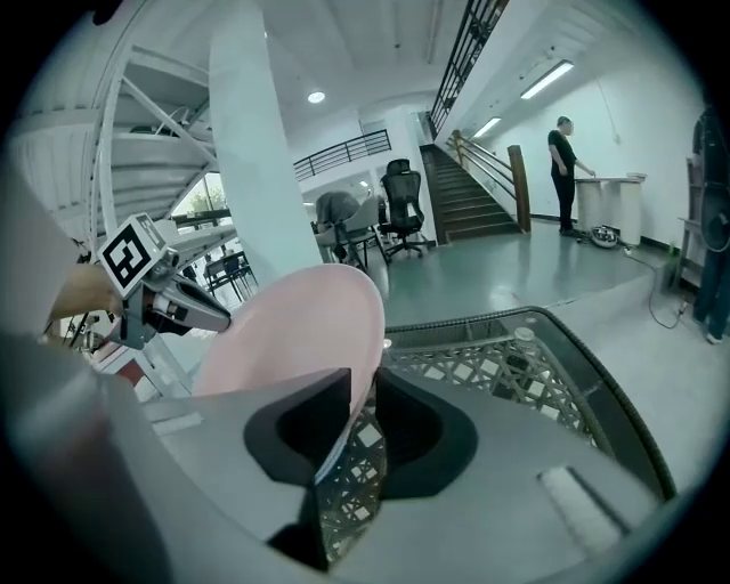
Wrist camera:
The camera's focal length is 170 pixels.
Looking at this photo, would you say pixel x=484, y=350 is nearer to the camera than pixel x=453, y=169?
Answer:
yes
Looking at this photo, would you say pixel x=389, y=275 is nearer to the camera than pixel x=340, y=176?
Answer:
yes
Looking at this photo, would you say pixel x=295, y=140 is nearer to the camera than pixel x=468, y=241?
Answer:
no
Given 8 metres, is pixel x=361, y=192 nearer the camera than that?
Answer:
yes
What is the direct line distance between pixel x=453, y=169 and pixel x=468, y=241? I need it in m. Use a full sentence.
Answer:
The direct distance between pixel x=453, y=169 and pixel x=468, y=241 works out to 2.66 metres.
I want to know how far pixel x=340, y=176 is from pixel x=389, y=275. I need it in m. Use a full sentence.
Answer:
The straight-line distance between pixel x=340, y=176 and pixel x=389, y=275 is 5.82 metres.
